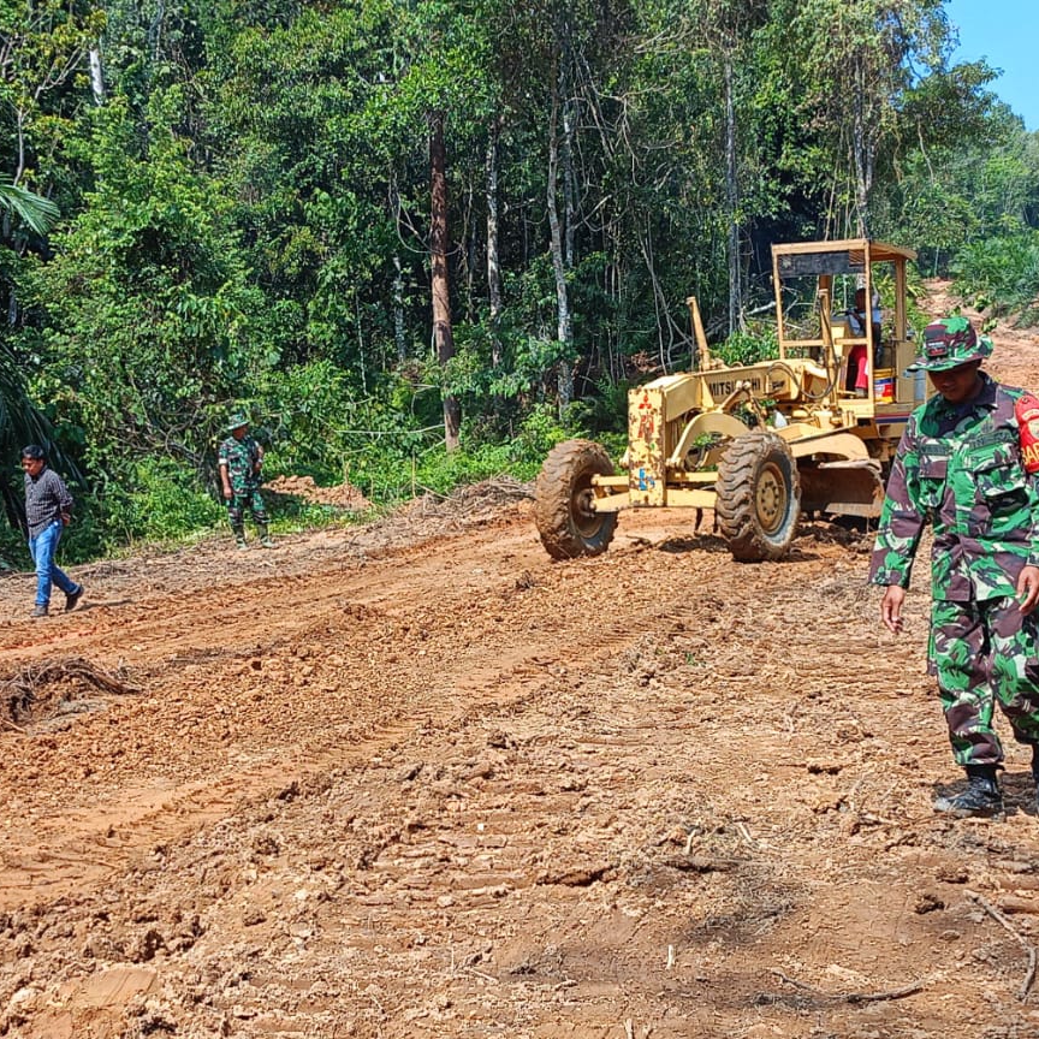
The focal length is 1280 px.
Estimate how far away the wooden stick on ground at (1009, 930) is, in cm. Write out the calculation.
Edges: (967, 889), (1024, 1000)
Physical size ≈ 39.2 cm
Apparent size = √((1024 − 967)² + (1000 − 889)²) = 125 px
Depth = focal length × physical size ÷ apparent size = 1280 × 39.2 ÷ 125 = 401.4 cm
